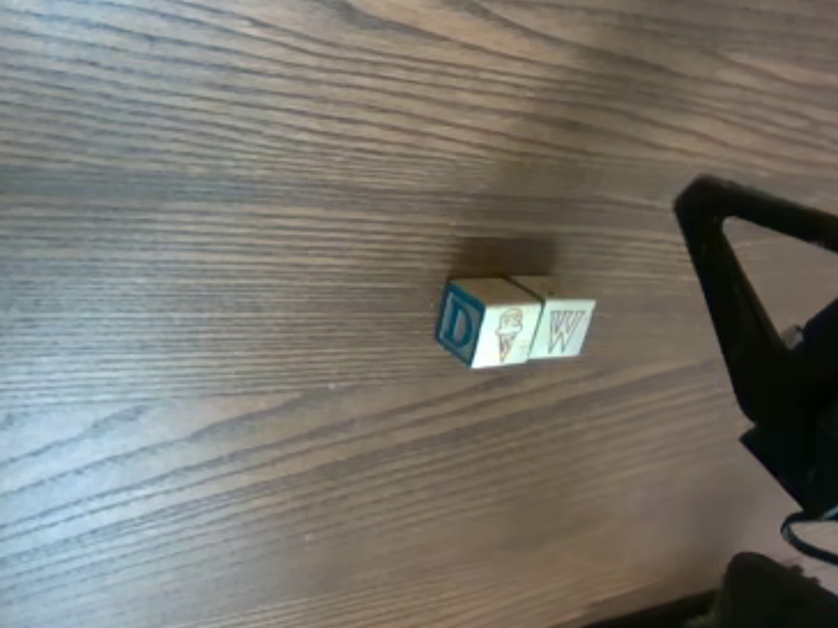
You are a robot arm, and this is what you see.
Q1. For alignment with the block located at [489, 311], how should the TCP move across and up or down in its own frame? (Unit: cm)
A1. right by 7.3 cm and down by 5.6 cm

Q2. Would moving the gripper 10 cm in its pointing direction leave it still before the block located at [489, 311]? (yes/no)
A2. yes

